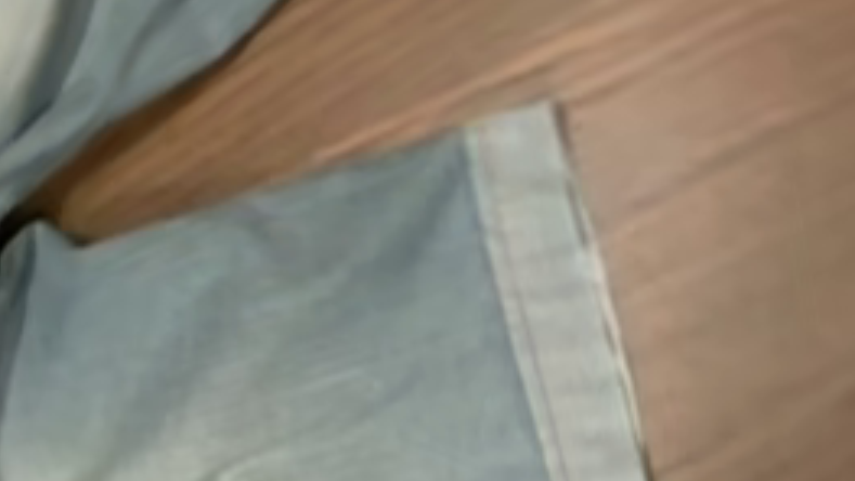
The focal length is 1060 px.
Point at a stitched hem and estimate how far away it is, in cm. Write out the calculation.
Pixel: (538, 229)
Opposite edges: (528, 387), (622, 364)
Apparent span = √((622 - 528)² + (387 - 364)²) = 97 px
True span ≈ 3.6 cm
Depth = focal length × true span / apparent span = 1060 × 3.6 / 97 = 39.3 cm
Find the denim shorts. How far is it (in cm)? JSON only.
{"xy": [219, 453], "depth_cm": 43.8}
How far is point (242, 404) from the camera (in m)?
0.436
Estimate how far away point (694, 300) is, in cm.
38.2
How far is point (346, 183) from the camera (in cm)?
42.6
